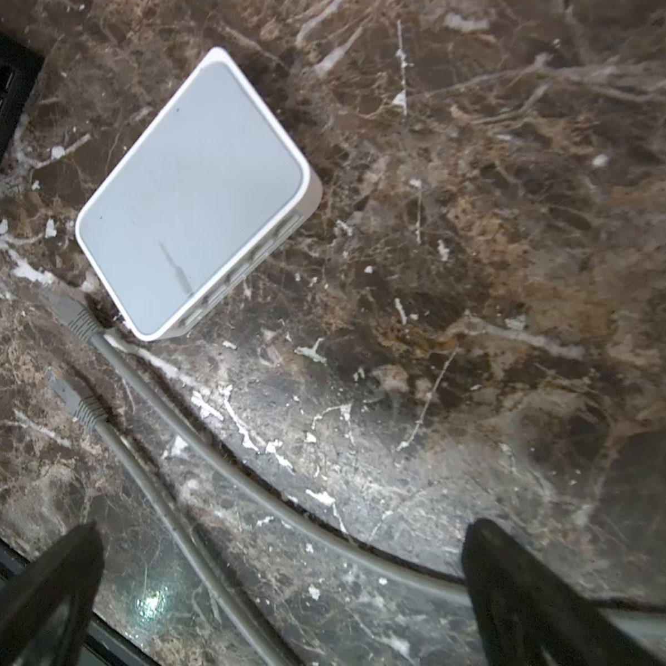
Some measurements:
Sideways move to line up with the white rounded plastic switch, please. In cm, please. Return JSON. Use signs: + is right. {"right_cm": -3.8}
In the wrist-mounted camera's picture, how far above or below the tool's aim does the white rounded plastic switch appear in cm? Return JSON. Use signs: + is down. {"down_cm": -6.5}
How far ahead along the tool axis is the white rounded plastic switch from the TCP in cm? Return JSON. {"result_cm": 10.6}
